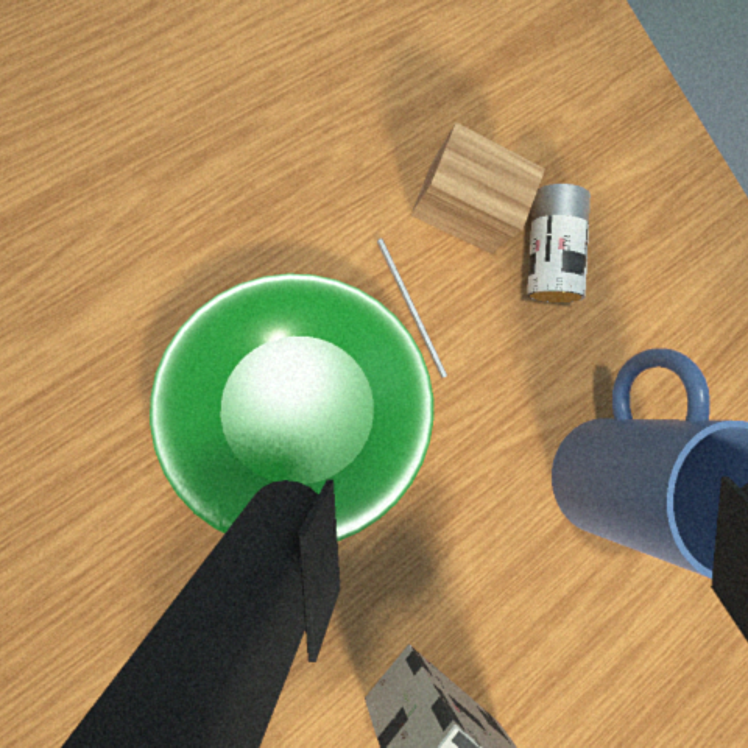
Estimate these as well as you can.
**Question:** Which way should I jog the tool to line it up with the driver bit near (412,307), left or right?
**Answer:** Left

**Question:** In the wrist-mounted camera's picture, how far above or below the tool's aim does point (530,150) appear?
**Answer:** 0.09 meters up

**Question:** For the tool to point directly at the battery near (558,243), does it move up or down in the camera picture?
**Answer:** Up

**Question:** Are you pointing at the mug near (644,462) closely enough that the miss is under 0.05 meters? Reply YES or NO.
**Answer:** NO

